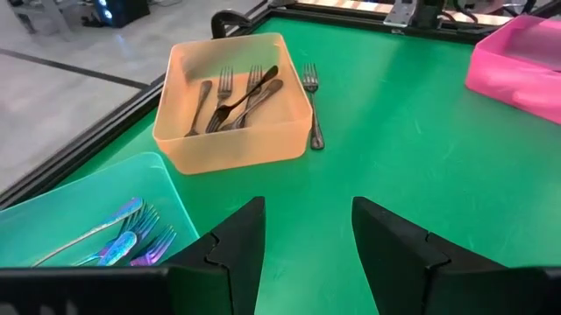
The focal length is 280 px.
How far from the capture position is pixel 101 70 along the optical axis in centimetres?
225.5

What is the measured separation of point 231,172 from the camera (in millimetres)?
360

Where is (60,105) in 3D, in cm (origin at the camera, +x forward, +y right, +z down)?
(192.9, -152.8, -37.7)

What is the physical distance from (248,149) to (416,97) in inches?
11.57

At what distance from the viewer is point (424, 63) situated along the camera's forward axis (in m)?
0.527

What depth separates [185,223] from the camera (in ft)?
0.995

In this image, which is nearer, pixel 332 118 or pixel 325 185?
pixel 325 185

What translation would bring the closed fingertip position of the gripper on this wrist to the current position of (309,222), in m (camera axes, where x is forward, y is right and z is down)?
(0.197, 0.019, 0.048)

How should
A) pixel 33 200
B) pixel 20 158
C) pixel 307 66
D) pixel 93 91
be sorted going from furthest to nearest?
1. pixel 93 91
2. pixel 20 158
3. pixel 307 66
4. pixel 33 200

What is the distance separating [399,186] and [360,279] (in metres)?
0.125

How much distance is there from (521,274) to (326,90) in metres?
0.462

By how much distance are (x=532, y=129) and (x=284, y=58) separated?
37.7cm

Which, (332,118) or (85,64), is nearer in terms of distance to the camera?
(332,118)

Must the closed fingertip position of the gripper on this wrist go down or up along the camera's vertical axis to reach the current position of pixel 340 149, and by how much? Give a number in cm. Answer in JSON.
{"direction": "up", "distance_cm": 3.4}

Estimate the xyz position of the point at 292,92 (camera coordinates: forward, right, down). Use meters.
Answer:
(0.442, 0.014, -0.106)

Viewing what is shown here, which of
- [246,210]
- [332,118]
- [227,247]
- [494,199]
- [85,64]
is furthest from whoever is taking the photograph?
[85,64]

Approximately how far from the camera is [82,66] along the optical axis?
2305 millimetres

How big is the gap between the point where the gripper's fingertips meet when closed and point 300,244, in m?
0.193

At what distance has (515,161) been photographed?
1.160 ft

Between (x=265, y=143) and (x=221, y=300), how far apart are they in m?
0.287

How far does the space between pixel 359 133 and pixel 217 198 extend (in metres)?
0.214

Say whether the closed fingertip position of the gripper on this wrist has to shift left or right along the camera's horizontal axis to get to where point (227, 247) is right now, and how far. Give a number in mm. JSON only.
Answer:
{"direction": "left", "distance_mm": 23}

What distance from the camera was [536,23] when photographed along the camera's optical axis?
0.500 meters

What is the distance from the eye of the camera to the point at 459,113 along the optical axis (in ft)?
1.390

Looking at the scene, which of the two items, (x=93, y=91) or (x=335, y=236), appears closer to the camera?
(x=335, y=236)

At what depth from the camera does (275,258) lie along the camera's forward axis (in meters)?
0.281

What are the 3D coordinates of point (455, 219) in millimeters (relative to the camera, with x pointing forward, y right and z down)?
(302, 184, 63)
